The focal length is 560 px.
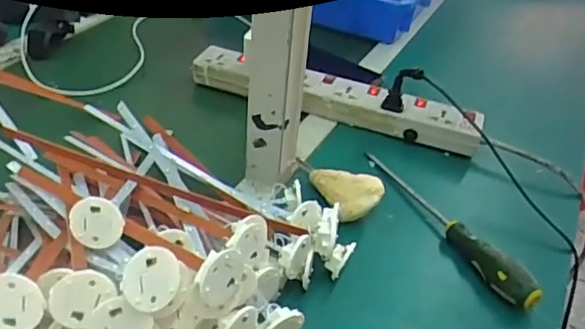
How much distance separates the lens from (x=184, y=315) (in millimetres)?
394

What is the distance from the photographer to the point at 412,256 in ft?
1.848

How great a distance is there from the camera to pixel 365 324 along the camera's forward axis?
49.4 centimetres

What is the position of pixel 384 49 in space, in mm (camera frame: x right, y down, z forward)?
(157, -196, 958)

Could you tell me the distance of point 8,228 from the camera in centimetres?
54.2

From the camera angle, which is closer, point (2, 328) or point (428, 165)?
point (2, 328)

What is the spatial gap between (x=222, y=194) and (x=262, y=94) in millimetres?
105

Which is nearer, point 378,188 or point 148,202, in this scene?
point 148,202

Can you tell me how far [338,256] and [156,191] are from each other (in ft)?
0.587

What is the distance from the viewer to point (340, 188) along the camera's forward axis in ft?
1.912

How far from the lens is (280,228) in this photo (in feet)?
1.627

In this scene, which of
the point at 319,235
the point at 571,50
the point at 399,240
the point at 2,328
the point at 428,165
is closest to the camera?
the point at 2,328

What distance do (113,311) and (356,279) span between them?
25.5 centimetres

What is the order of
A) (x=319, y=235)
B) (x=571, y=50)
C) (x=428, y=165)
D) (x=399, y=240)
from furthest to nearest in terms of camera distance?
1. (x=571, y=50)
2. (x=428, y=165)
3. (x=399, y=240)
4. (x=319, y=235)

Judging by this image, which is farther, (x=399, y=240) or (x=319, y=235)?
(x=399, y=240)

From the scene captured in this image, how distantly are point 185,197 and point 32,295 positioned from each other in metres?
0.191

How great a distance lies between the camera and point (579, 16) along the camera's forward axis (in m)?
1.084

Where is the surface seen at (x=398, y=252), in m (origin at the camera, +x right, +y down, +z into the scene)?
(0.107, 0.089, 0.564)

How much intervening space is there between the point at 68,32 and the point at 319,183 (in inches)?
19.78

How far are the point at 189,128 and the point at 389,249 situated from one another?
1.272 ft

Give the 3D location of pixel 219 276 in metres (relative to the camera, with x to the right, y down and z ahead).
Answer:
(-0.047, 0.072, 0.363)

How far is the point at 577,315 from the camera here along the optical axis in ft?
5.254

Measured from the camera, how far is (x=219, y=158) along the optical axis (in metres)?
0.827
